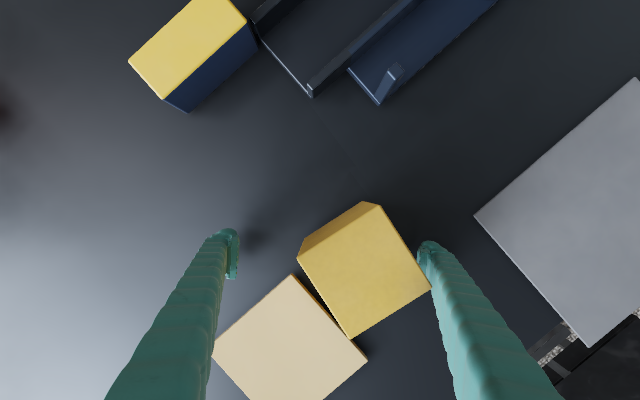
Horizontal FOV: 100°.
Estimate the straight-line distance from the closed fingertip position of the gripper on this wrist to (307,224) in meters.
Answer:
0.041

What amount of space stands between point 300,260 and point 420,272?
96mm

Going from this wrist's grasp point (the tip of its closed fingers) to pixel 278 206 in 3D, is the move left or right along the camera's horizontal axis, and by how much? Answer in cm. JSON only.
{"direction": "left", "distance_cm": 5.5}

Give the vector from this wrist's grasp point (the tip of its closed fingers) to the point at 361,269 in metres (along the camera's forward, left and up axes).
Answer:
(-0.083, -0.025, 0.006)

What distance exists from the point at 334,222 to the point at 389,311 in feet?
0.319

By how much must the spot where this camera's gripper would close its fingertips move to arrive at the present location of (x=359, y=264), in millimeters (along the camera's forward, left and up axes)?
(-83, -23, 10)

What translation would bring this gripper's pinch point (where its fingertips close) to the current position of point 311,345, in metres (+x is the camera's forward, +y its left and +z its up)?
(0.003, 0.018, -0.101)

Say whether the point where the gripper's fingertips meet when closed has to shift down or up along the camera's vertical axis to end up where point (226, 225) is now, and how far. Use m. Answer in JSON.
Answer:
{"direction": "up", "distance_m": 0.032}

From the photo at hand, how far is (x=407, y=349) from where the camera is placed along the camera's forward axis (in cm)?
30.7

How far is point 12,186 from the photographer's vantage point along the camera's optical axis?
0.306m

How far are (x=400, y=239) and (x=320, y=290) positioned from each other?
76 millimetres

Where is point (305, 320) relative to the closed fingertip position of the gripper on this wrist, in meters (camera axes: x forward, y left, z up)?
(0.002, 0.024, -0.073)

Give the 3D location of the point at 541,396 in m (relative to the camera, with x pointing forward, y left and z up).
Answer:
(0.075, -0.062, -0.055)

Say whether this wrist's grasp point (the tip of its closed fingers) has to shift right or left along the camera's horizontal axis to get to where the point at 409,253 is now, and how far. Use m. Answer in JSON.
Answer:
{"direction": "right", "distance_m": 0.063}

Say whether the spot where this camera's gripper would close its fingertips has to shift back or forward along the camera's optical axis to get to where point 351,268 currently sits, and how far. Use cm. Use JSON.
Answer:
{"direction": "back", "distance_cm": 8.3}

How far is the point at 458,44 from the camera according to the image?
29.5 centimetres

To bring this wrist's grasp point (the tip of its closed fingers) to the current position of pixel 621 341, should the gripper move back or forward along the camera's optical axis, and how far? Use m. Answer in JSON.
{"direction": "forward", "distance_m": 0.301}

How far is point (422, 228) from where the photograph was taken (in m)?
0.302

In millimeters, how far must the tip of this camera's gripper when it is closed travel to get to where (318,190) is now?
73

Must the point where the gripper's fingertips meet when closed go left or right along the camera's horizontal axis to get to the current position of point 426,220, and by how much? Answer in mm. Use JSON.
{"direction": "right", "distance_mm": 112}
